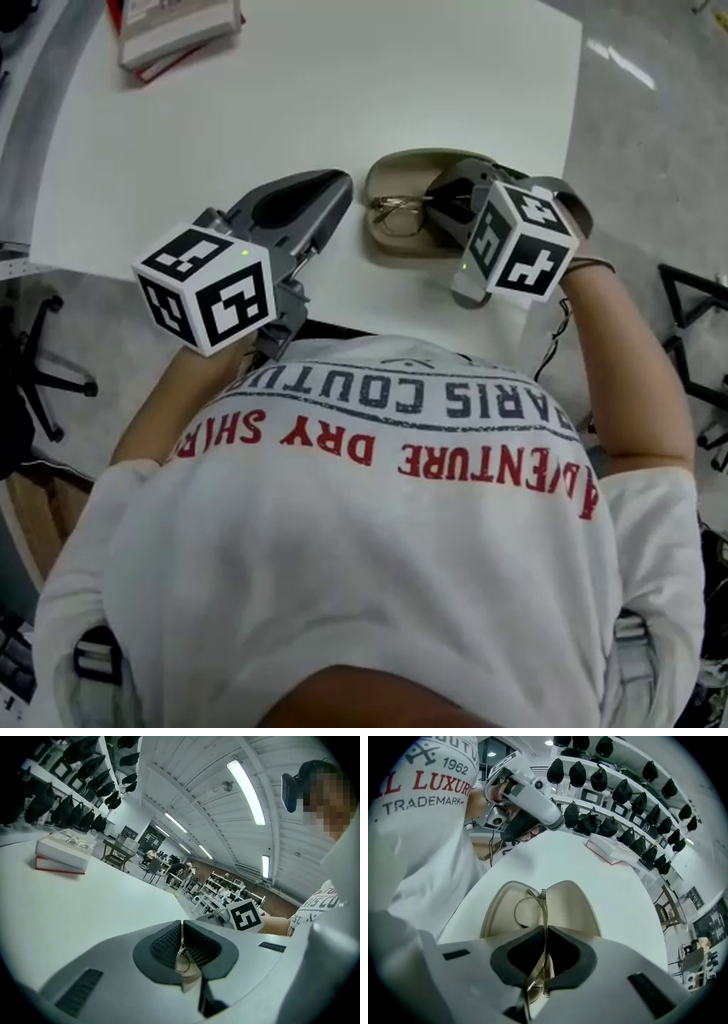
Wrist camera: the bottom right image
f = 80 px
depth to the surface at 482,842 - 55.2 in
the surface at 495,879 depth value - 7.3 in
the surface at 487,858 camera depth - 51.9 in
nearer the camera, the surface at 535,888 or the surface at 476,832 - the surface at 535,888
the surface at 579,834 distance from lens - 33.8 in
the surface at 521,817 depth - 4.7 in
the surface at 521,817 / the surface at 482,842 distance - 77.1 in
